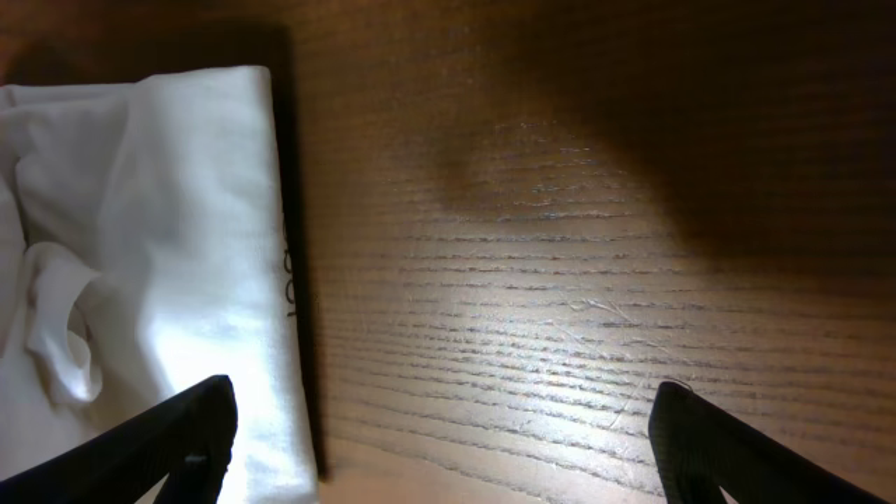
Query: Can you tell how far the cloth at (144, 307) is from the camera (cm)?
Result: 19.1 centimetres.
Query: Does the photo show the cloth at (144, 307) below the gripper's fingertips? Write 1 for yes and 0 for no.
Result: 0.
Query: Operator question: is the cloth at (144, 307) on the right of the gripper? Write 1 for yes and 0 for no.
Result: 0
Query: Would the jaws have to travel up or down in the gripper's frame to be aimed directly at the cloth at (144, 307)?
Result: Down.
